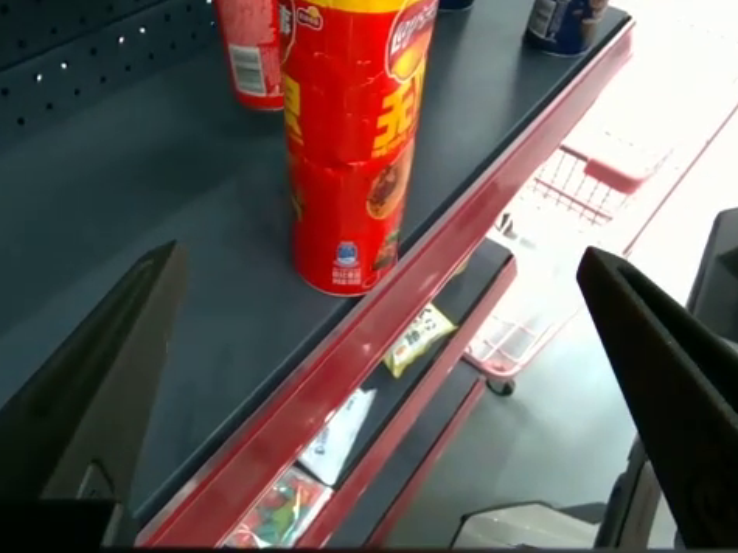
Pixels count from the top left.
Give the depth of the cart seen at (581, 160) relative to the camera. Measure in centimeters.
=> That's 76.5 cm.
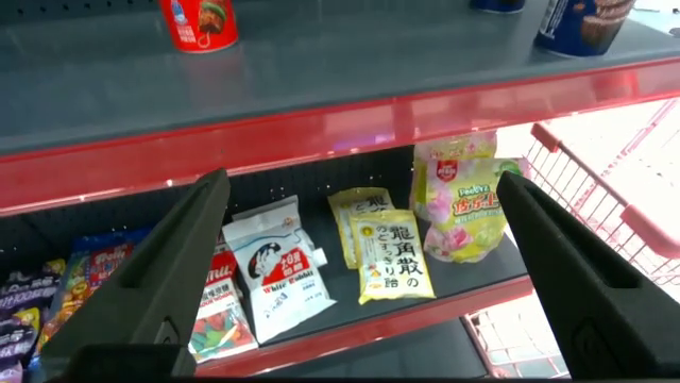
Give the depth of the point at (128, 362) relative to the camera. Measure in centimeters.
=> That's 6.1 cm.
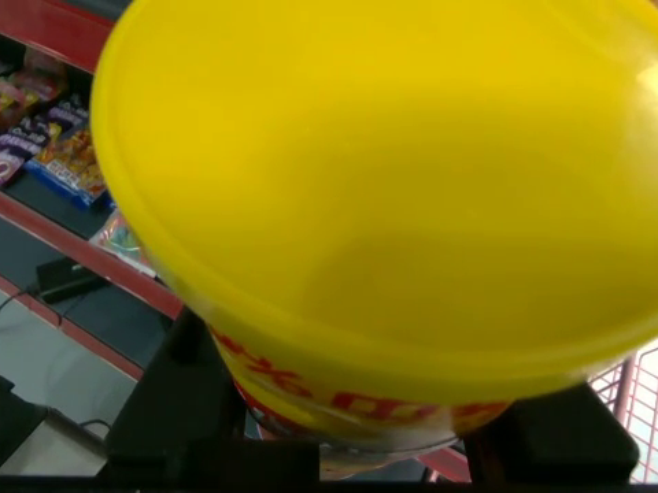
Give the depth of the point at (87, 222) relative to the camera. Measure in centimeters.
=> That's 69.6 cm.
